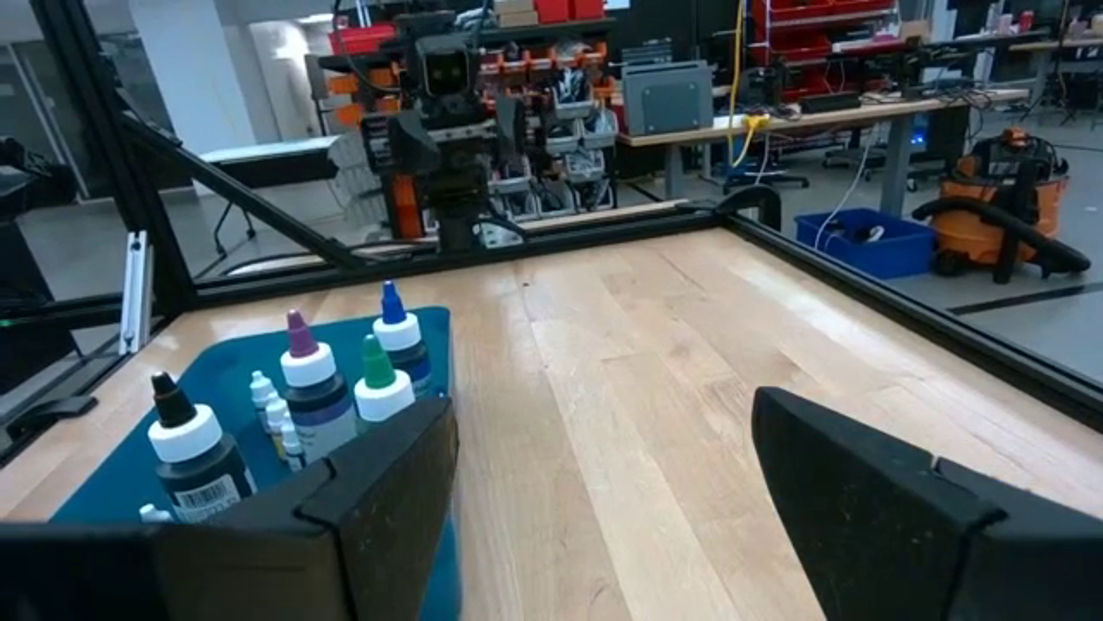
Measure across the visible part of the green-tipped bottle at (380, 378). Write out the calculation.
Physical span: about 2.4 cm
Edges: (357, 384), (406, 373)
Span in pixels = sqrt((406 - 357)^2 + (384 - 373)^2) = 50 px
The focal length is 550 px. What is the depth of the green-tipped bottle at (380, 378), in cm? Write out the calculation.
Distance = focal length * physical span / span in pixels = 550 * 2.4 / 50 = 26.4 cm
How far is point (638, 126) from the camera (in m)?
2.276
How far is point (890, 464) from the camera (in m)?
0.071
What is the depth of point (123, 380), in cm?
54.6
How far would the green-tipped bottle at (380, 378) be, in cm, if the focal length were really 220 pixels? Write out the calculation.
Distance = focal length * physical span / span in pixels = 220 * 2.4 / 50 = 10.6 cm
